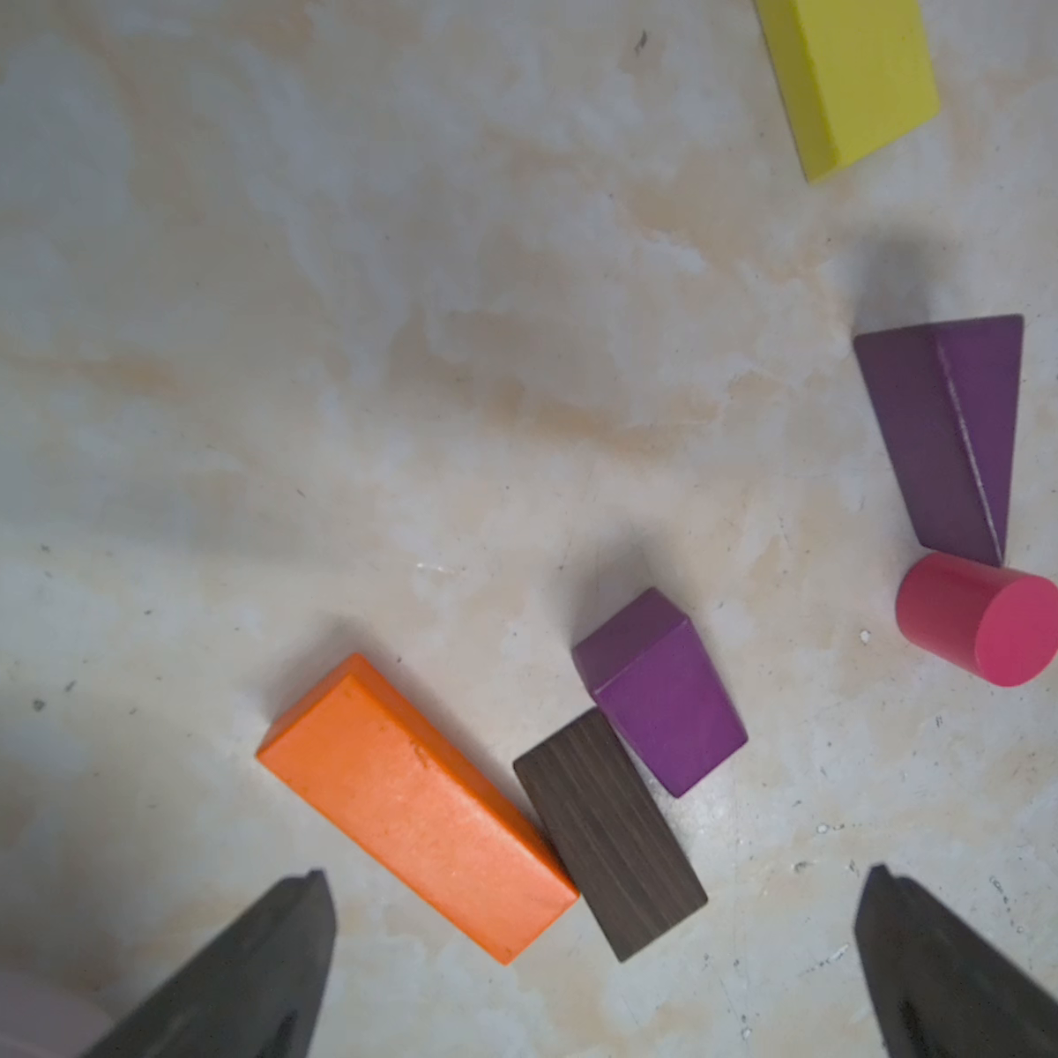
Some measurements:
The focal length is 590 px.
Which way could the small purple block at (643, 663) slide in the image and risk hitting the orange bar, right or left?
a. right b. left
b. left

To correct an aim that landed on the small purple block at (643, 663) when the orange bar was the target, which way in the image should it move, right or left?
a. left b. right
a. left

